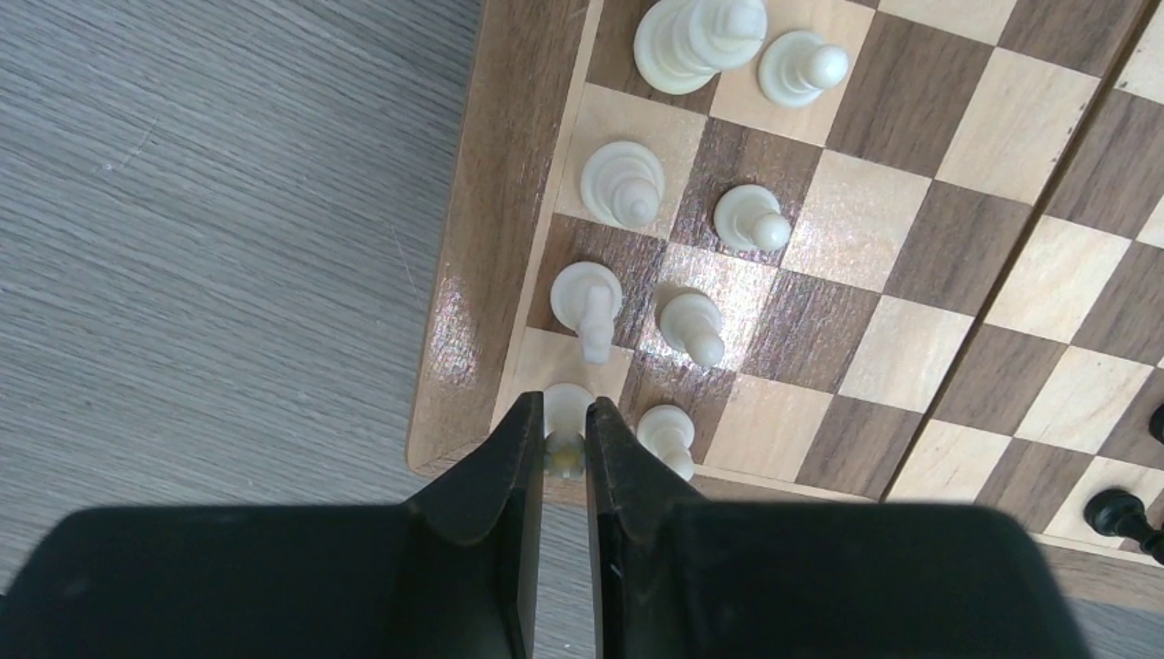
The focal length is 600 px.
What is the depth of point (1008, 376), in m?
0.168
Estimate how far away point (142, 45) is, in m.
0.149
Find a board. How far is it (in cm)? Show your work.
Position in the image: (910, 168)
Edges: (447, 229), (1041, 254)
Apparent span = √((1041 - 447)² + (254 - 229)²) = 595 px
Actual span ≈ 15.4 cm
Distance from the camera = focal length · actual span / apparent span = 600 · 15.4 / 595 = 15.5 cm
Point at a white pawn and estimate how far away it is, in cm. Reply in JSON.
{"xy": [802, 62], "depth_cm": 11.8}
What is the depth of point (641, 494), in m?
0.082
